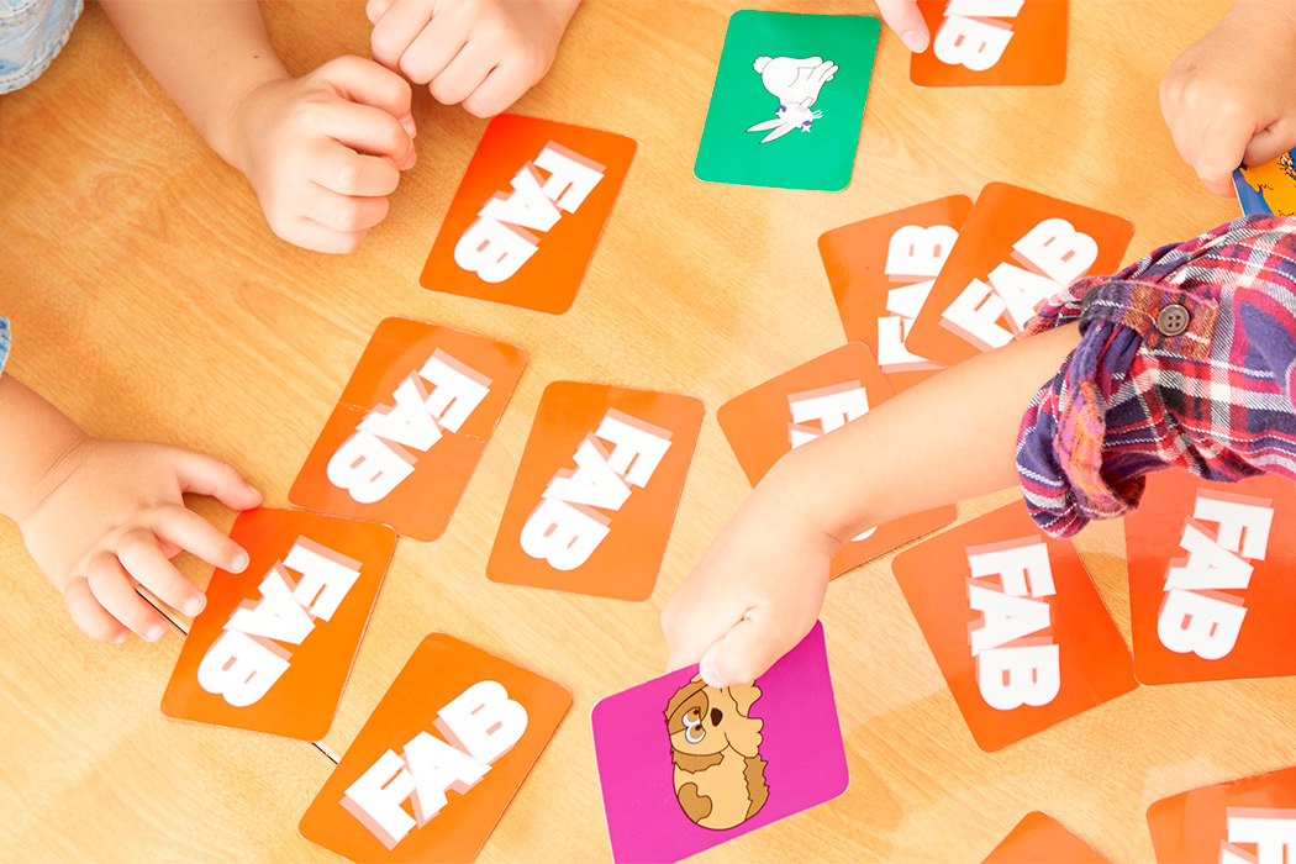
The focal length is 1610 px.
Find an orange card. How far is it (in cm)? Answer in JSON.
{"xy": [1013, 626], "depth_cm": 59.8}
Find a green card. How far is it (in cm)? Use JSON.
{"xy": [788, 100], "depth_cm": 70.1}
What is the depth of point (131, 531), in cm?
65.1
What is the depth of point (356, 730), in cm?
61.6
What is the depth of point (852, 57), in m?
0.71
